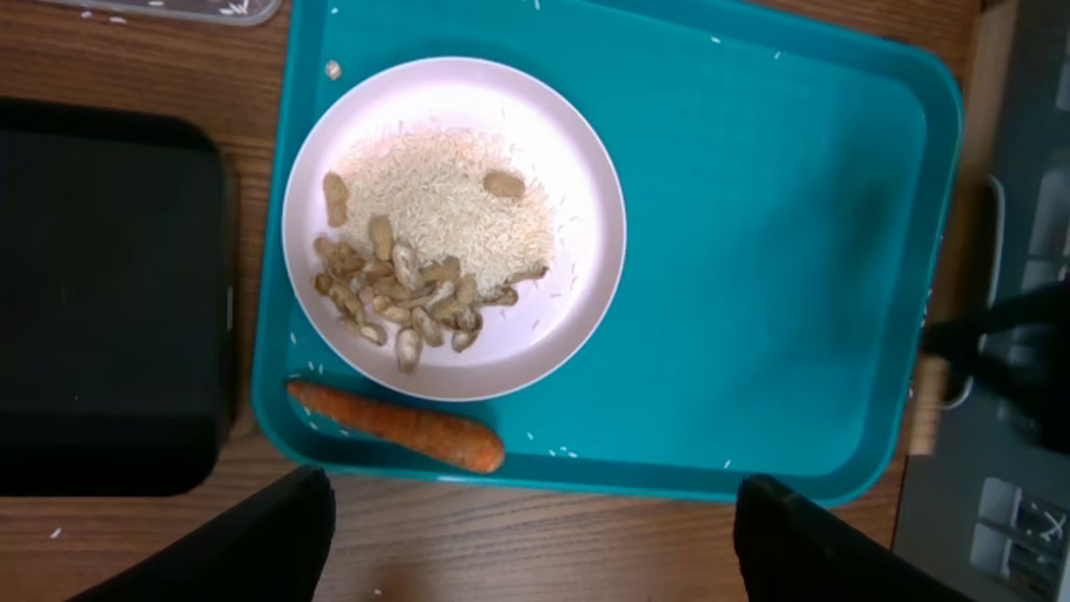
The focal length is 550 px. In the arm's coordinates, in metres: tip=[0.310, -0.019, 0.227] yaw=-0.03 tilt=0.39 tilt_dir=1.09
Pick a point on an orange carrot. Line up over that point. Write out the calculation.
Orange carrot: pixel (440, 435)
Going straight down, the gripper lands at: (466, 321)
Error right in the picture ~ -0.016 m
Error up in the picture ~ -0.062 m
Picture right, in the arm's axes = (cos(yaw), sin(yaw)) = (cos(-0.03), sin(-0.03)) = (1.000, -0.030)
Picture up, in the arm's axes = (-sin(yaw), cos(yaw)) = (0.030, 1.000)
Move = error right * picture right + error up * picture up = -0.016 * (1.000, -0.030) + (-0.062) * (0.030, 1.000) = (-0.018, -0.062) m
Goal = tip + move = (0.310, -0.019) + (-0.018, -0.062) = (0.292, -0.081) m
Distance to move = sqrt((-0.018)**2 + (-0.062)**2) = 0.065 m
Lined up before moving (within 0.02 m)? 0.065 >= 0.02, so no
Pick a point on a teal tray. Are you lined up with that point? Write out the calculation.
Teal tray: pixel (774, 119)
Going straight down, the gripper lands at: (466, 321)
Error right in the picture ~ 0.194 m
Error up in the picture ~ 0.124 m
Picture right, in the arm's axes = (cos(yaw), sin(yaw)) = (cos(-0.03), sin(-0.03)) = (1.000, -0.030)
Picture up, in the arm's axes = (-sin(yaw), cos(yaw)) = (0.030, 1.000)
Move = error right * picture right + error up * picture up = 0.194 * (1.000, -0.030) + 0.124 * (0.030, 1.000) = (0.198, 0.118) m
Goal = tip + move = (0.310, -0.019) + (0.198, 0.118) = (0.508, 0.099) m
Distance to move = sqrt(0.198**2 + 0.118**2) = 0.230 m
Lined up (within 0.02 m)? 0.230 >= 0.02, so no
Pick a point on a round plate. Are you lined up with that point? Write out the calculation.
Round plate: pixel (447, 92)
Going straight down, the gripper lands at: (466, 321)
Error right in the picture ~ -0.010 m
Error up in the picture ~ 0.126 m
Picture right, in the arm's axes = (cos(yaw), sin(yaw)) = (cos(-0.03), sin(-0.03)) = (1.000, -0.030)
Picture up, in the arm's axes = (-sin(yaw), cos(yaw)) = (0.030, 1.000)
Move = error right * picture right + error up * picture up = -0.010 * (1.000, -0.030) + 0.126 * (0.030, 1.000) = (-0.006, 0.126) m
Goal = tip + move = (0.310, -0.019) + (-0.006, 0.126) = (0.304, 0.107) m
Distance to move = sqrt((-0.006)**2 + 0.126**2) = 0.126 m
Lined up (within 0.02 m)? 0.126 >= 0.02, so no
